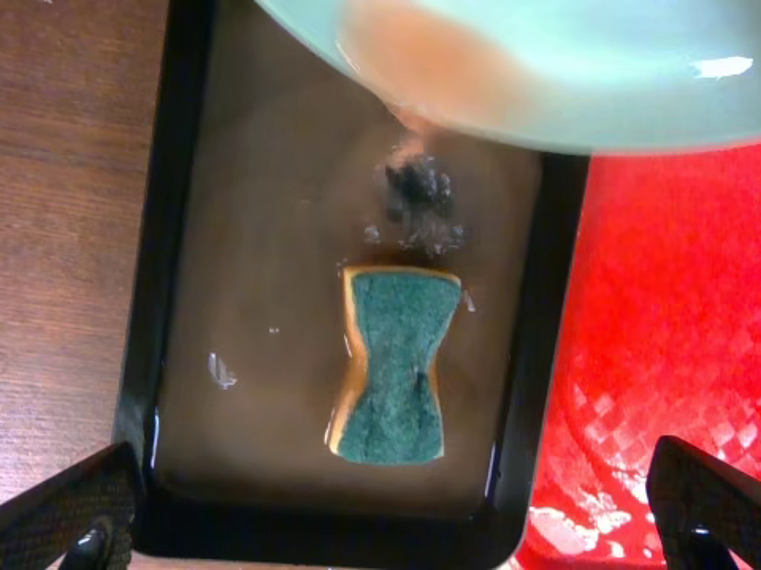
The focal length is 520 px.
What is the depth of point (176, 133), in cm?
21.9
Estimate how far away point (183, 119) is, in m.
0.22
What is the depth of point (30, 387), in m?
0.24
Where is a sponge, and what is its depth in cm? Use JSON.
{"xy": [386, 433], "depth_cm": 24.8}
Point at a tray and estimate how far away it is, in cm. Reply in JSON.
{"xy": [184, 528], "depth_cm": 23.2}
